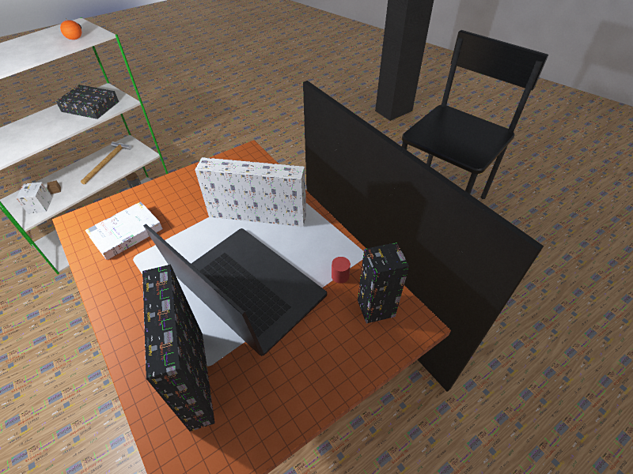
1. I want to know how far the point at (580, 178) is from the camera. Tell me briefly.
The camera sees the point at (580, 178) at a depth of 248.5 centimetres.
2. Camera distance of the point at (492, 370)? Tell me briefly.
From where the picture was taken, the point at (492, 370) is about 167.6 centimetres away.
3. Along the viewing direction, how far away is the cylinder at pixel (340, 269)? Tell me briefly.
The cylinder at pixel (340, 269) lies at roughly 102.8 centimetres from the camera.
